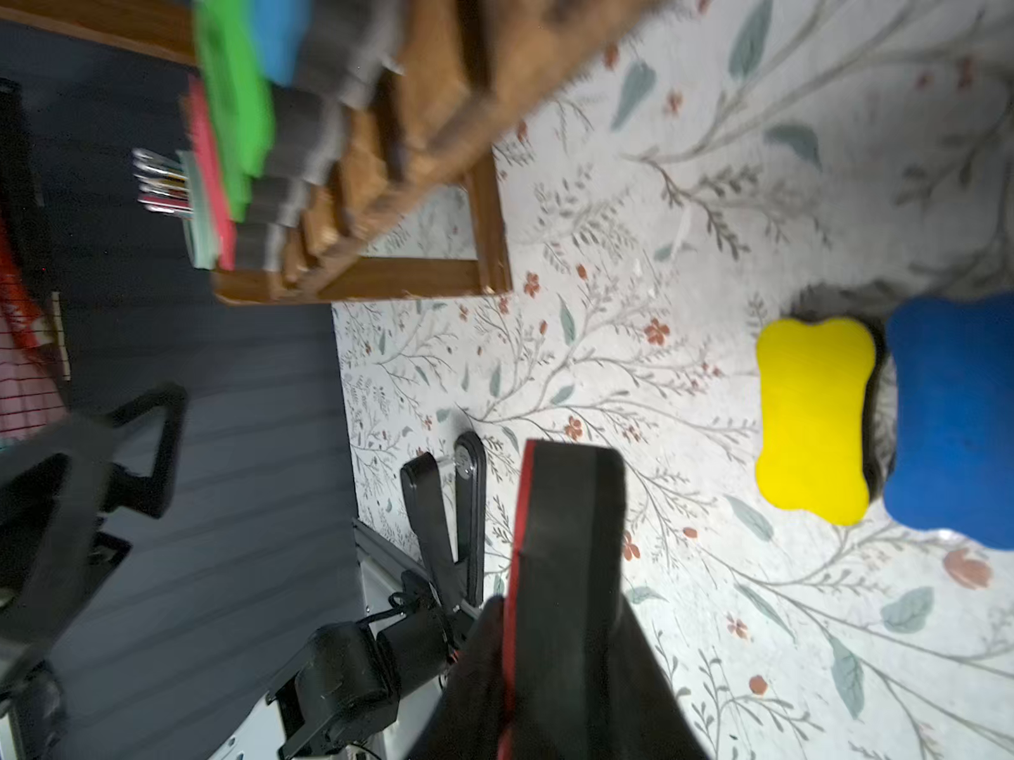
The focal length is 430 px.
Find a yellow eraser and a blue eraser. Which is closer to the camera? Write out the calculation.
Yellow eraser: at (814, 360), depth ≈ 15.5 cm
Blue eraser: at (969, 352), depth ≈ 12.3 cm
Comparison: 12.3 < 15.5
Closer: blue eraser
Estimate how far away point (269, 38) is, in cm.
8.8
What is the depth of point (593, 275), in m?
0.253
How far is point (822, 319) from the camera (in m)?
0.169
